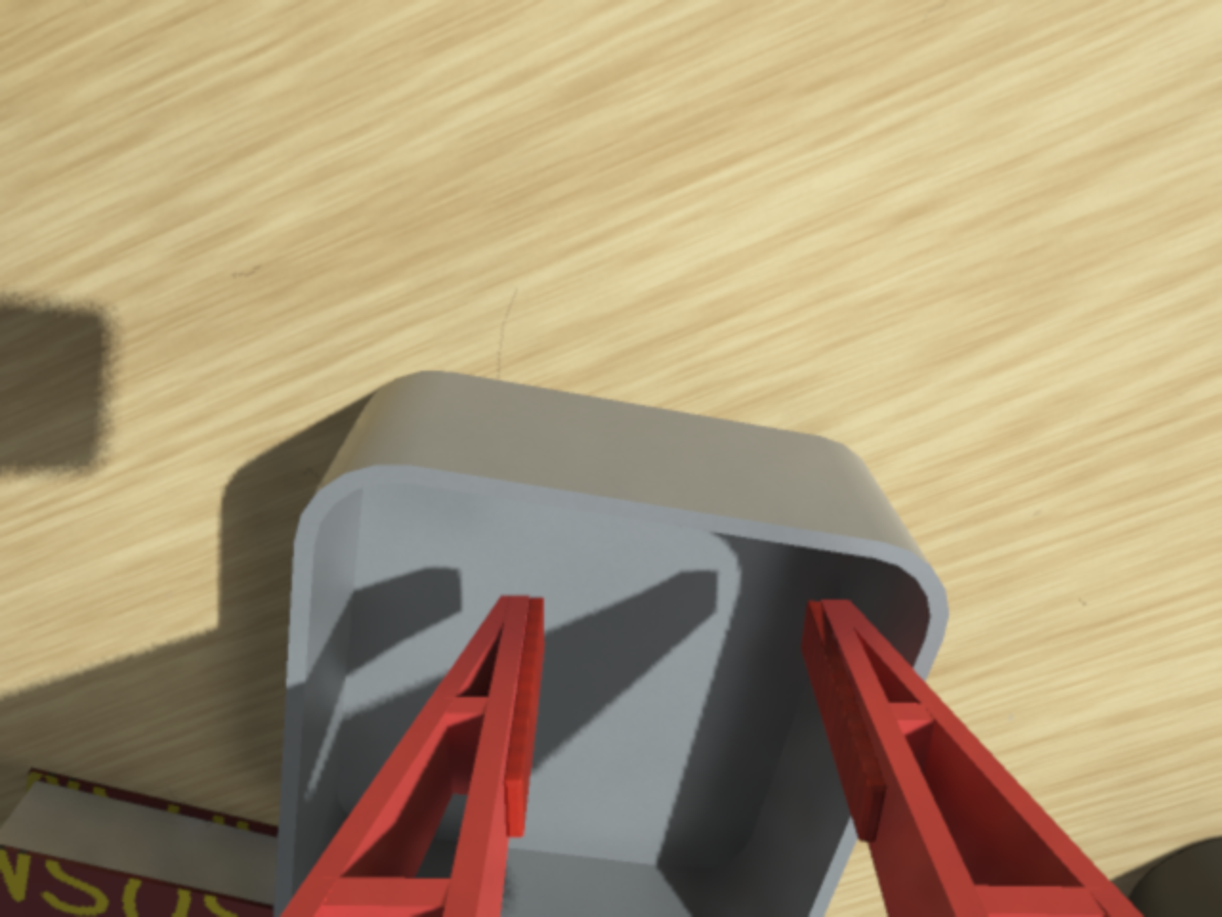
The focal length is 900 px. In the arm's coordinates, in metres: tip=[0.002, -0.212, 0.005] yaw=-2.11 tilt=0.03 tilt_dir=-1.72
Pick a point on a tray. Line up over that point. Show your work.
Tray: at (636, 637)
Going straight down, the gripper lands at: (662, 543)
Offset right in the picture ≈ -0.004 m
Offset up in the picture ≈ -0.019 m
Picture right, in the arm's axes = (cos(yaw), sin(yaw)) = (cos(-2.11), sin(-2.11)) = (-0.513, -0.858)
Picture up, in the arm's axes = (-sin(yaw), cos(yaw)) = (0.858, -0.513)
Move = offset right × picture right + offset up × picture up = -0.004 × (-0.513, -0.858) + (-0.019) × (0.858, -0.513) = (-0.014, 0.013) m
Target = tip + move = (0.002, -0.212) + (-0.014, 0.013) = (-0.012, -0.199) m
Length of the move = √((-0.014)² + 0.013²) = 0.019 m
Lined up before the move (within 0.02 m)? 0.019 < 0.02, so yes
